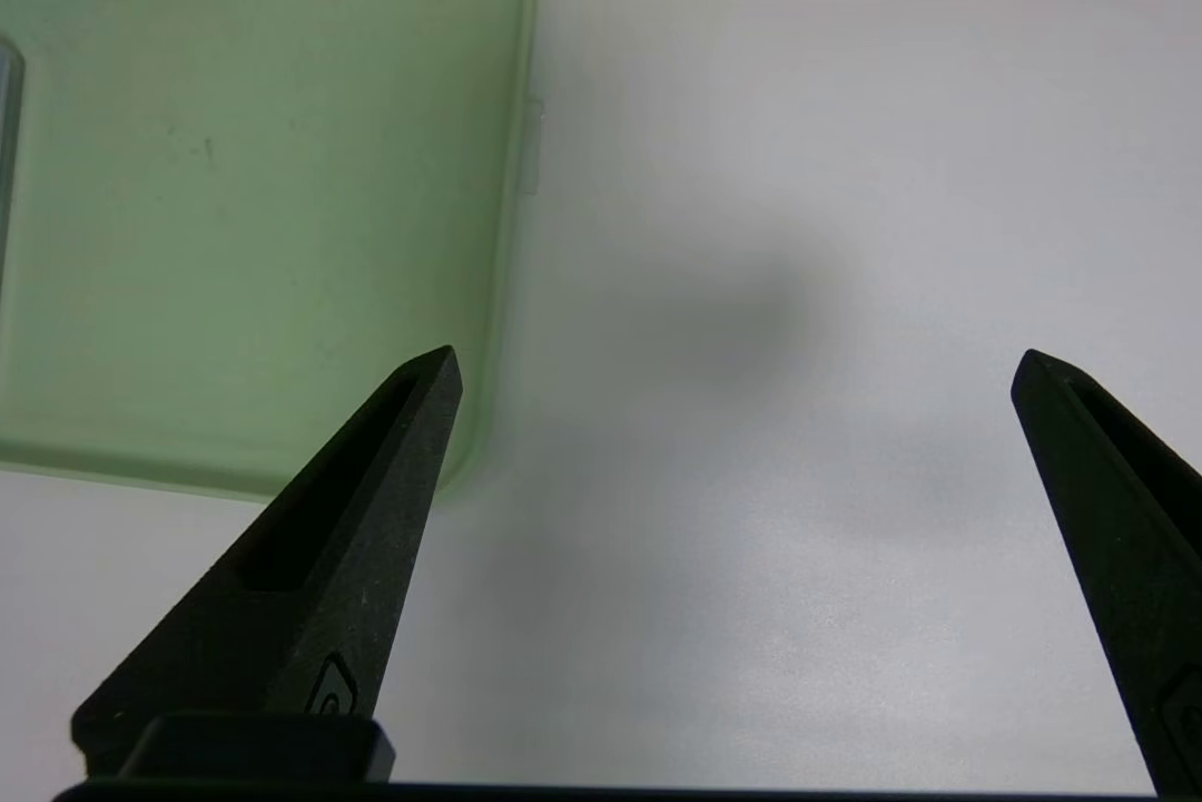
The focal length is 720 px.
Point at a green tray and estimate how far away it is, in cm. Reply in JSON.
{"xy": [267, 165], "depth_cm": 24.2}
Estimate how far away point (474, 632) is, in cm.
24.5
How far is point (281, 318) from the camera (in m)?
0.24
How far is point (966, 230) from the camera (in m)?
0.24
